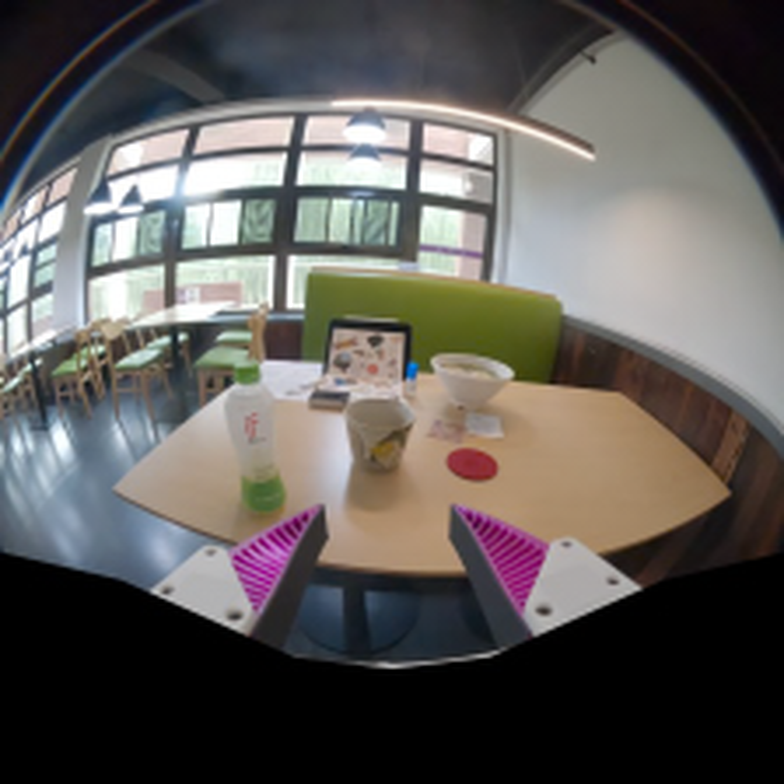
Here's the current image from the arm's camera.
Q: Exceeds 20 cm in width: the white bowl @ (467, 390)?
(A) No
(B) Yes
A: (A) No
